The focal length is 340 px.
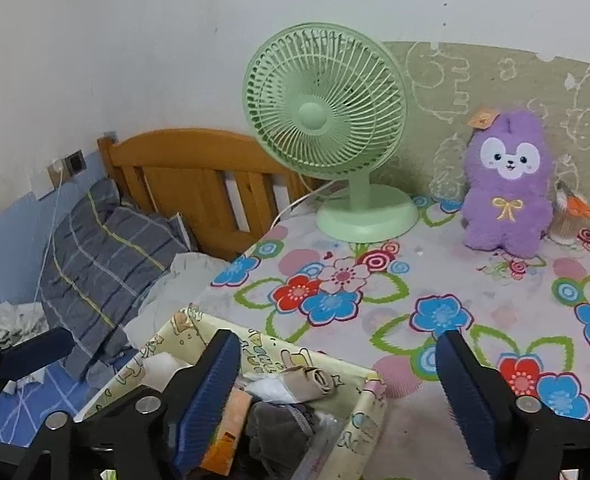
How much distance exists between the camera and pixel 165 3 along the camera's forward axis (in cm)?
68.3

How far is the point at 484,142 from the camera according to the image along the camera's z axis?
0.429 metres

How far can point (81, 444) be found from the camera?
0.074 m

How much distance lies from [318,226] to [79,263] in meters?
0.801

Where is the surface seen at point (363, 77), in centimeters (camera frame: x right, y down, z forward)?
(7.2, -18.2, 34.5)

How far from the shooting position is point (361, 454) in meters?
0.205

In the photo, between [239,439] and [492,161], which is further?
[492,161]

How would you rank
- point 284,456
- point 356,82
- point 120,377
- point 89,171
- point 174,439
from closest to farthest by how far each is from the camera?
point 174,439 < point 284,456 < point 120,377 < point 356,82 < point 89,171

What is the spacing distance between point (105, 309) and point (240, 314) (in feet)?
1.948

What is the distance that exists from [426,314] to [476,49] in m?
0.410

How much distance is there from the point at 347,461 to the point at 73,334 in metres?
0.883

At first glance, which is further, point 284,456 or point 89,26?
point 89,26

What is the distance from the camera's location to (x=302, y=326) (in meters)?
0.398

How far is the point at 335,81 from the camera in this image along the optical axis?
355 millimetres

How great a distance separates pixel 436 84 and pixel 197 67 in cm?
56.8

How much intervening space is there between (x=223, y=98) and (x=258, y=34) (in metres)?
0.192

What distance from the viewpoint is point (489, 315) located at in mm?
348

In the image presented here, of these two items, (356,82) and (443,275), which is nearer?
(356,82)

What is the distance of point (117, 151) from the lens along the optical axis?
3.674 feet

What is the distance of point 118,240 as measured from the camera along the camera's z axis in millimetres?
954

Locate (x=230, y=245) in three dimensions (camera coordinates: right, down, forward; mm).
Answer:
(-190, 16, 997)

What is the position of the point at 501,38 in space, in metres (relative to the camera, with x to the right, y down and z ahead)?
(0.303, -0.313, 0.381)

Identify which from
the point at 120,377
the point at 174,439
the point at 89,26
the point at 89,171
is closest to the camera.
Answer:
the point at 174,439
